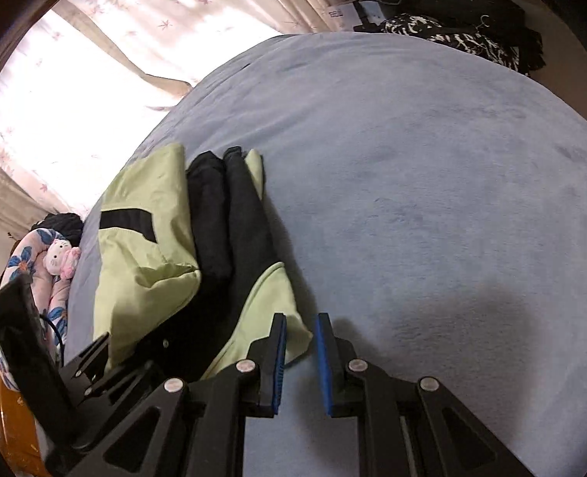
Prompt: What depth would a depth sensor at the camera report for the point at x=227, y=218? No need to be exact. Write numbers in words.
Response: Twenty centimetres

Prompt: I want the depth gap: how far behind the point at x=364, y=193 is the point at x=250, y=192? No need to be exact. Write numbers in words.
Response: Five centimetres

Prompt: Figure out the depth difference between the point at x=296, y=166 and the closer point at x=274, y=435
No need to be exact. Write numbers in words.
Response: Eleven centimetres

